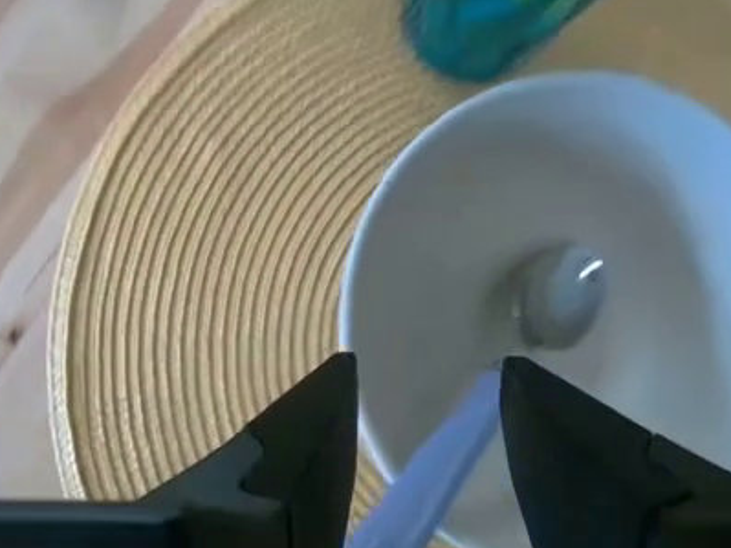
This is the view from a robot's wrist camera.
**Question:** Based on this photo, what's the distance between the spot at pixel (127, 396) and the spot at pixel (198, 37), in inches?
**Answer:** about 5.9 in

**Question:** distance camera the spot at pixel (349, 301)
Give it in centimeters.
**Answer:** about 17.3 cm

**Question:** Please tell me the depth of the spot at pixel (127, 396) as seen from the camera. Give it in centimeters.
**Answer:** about 23.5 cm

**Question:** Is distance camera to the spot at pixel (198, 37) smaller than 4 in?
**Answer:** no

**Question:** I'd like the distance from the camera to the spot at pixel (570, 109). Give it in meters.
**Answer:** about 0.190 m

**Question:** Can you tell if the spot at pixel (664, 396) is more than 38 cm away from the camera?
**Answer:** no

